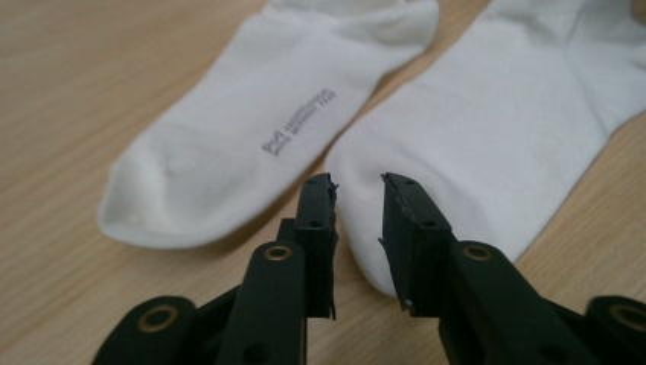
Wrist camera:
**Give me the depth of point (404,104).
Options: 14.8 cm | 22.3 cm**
14.8 cm

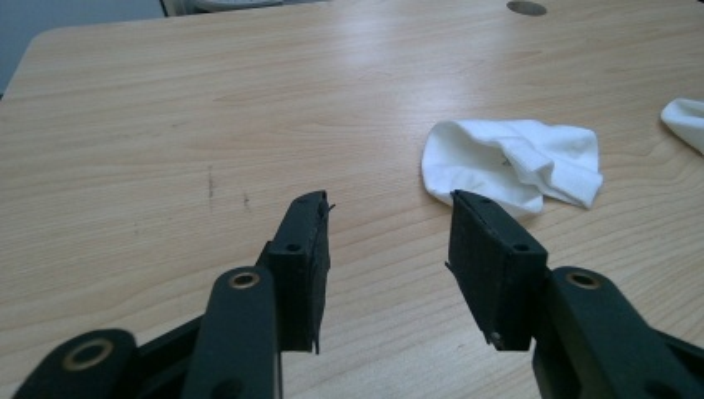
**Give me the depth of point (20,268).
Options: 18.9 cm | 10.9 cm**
18.9 cm

